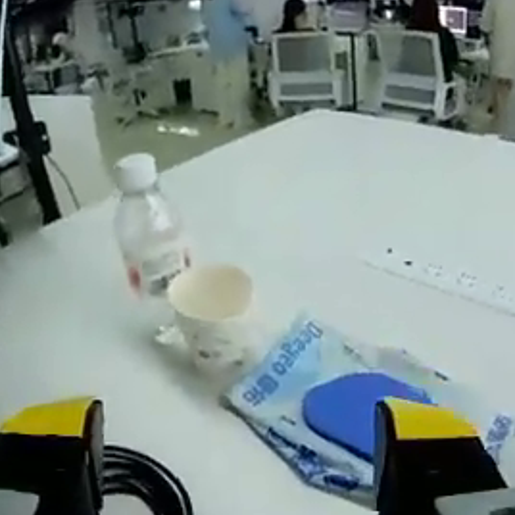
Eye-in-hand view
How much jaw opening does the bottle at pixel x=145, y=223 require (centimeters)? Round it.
5 cm
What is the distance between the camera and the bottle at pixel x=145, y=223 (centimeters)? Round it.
32 cm
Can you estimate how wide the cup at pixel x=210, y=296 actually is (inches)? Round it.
2 in
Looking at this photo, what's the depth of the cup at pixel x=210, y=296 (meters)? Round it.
0.32 m
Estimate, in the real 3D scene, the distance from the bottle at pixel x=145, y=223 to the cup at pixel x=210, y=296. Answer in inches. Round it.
3 in
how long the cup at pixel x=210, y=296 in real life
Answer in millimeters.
90 mm
